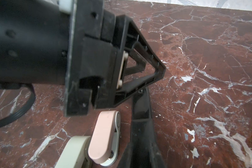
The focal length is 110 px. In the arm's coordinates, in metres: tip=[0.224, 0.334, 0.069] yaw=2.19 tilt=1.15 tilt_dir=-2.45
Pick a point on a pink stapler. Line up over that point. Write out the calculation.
Pink stapler: pixel (103, 134)
Going straight down, the gripper lands at: (145, 157)
Offset right in the image ≈ -0.047 m
Offset up in the image ≈ 0.019 m
Image right, in the arm's axes = (cos(yaw), sin(yaw)) = (cos(2.19), sin(2.19)) = (-0.580, 0.814)
Image up, in the arm's axes = (-sin(yaw), cos(yaw)) = (-0.814, -0.580)
Move = offset right × image right + offset up × image up = -0.047 × (-0.580, 0.814) + 0.019 × (-0.814, -0.580) = (0.012, -0.049) m
New position = tip + move = (0.224, 0.334) + (0.012, -0.049) = (0.236, 0.285) m
Distance to move = √(0.012² + (-0.049)²) = 0.050 m
Lined up to begin with (within 0.02 m)? 0.050 ≥ 0.02, so no
